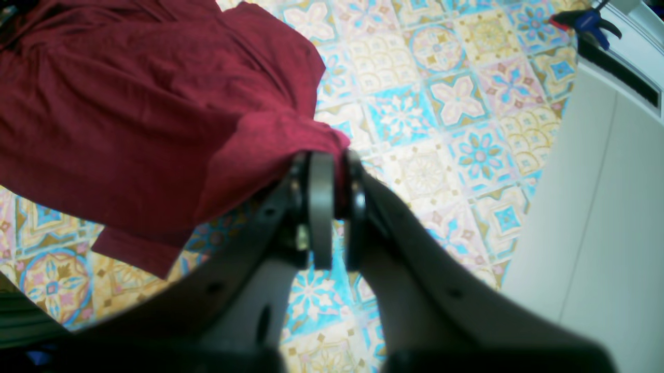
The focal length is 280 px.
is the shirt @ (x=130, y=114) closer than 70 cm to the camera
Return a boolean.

true

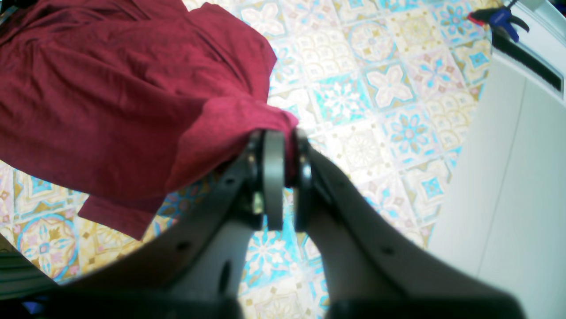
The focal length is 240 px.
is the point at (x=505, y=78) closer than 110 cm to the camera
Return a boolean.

true

